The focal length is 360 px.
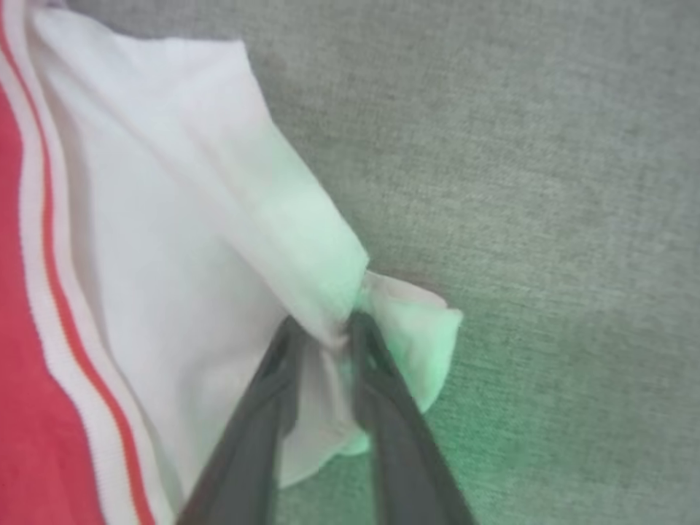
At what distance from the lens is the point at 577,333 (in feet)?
0.33

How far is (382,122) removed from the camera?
0.10m

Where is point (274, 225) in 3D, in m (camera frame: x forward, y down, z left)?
(0.087, -0.009, 0.019)

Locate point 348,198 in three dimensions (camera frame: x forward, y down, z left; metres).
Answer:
(0.095, -0.017, 0.000)

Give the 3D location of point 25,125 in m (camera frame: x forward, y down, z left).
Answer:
(0.082, -0.035, 0.083)

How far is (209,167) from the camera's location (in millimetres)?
85

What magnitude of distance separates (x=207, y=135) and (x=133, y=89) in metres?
0.02

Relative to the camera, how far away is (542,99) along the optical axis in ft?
0.33

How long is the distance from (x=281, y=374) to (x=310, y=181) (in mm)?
47

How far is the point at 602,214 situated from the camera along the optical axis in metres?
0.10

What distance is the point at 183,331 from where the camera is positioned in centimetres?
8.9

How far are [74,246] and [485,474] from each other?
0.13 meters

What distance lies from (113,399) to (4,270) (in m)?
0.04

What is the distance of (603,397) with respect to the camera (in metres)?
0.10

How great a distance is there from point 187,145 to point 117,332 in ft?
0.17

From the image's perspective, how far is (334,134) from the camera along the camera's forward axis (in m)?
0.09

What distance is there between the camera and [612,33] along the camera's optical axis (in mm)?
102

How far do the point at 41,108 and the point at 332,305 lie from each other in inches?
3.52
